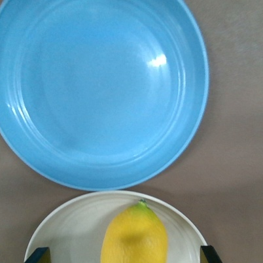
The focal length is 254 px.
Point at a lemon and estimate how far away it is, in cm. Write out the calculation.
Pixel: (133, 252)
Opposite edges: (102, 245), (167, 253)
Apparent span = sqrt((167 - 102)**2 + (253 - 245)**2) = 65 px
True span ~ 5.9 cm
Distance from the camera = focal length * true span / apparent span = 254 * 5.9 / 65 = 23.1 cm
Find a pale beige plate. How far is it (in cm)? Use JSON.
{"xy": [67, 239], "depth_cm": 27.2}
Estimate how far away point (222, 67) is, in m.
0.240
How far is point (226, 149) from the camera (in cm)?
25.6
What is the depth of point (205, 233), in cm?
27.5
